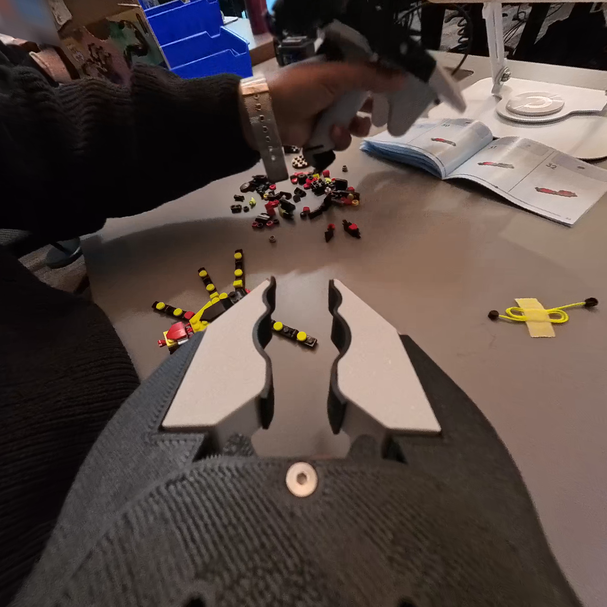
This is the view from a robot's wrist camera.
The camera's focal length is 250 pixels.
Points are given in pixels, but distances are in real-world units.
Straight-line distance, the point at x=490, y=336 to the point at x=7, y=193? Approximately 0.443m.
Is the point at x=50, y=289 nearer than 0.12m to the camera or not? Nope.
From where this photo was taken, how far away is the point at x=548, y=107? Approximately 0.329m.
Estimate the distance from the camera to the point at x=7, y=193. Approximately 0.240m.
Estimate how far from the lens the point at x=490, y=336 is. Approximately 0.195m.
